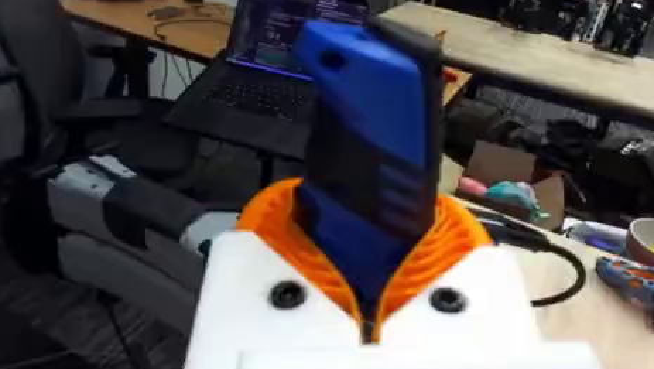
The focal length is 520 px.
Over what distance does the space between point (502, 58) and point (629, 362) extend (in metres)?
1.705

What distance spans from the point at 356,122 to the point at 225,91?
1005mm

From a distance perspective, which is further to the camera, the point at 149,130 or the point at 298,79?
the point at 149,130

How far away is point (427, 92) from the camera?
0.515 ft

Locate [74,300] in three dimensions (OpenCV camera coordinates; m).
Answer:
(-0.803, 0.367, 1.721)

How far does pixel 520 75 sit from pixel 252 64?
1234mm

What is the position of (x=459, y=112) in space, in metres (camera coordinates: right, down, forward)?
(0.684, -0.372, 2.612)

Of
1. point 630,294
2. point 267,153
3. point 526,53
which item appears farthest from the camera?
point 526,53

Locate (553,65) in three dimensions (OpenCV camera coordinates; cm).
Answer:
(97.6, -51.2, 215.5)

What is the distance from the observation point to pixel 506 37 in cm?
246.1

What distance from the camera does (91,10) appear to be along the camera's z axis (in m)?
1.891

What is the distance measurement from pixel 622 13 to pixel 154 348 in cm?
257.3

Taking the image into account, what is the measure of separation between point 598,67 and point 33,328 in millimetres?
2384

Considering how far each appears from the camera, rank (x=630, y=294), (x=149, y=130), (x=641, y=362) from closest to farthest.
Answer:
(x=641, y=362) < (x=630, y=294) < (x=149, y=130)

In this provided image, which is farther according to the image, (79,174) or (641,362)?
(641,362)

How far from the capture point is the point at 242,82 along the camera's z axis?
114.2cm

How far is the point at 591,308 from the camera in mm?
707

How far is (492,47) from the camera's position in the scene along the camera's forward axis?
2.253 metres

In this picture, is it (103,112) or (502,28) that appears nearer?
(103,112)

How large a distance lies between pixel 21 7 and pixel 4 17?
0.410ft

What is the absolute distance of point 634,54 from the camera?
257.7 cm

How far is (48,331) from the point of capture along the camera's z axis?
1.597 meters

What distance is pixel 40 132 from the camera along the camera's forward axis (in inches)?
58.71
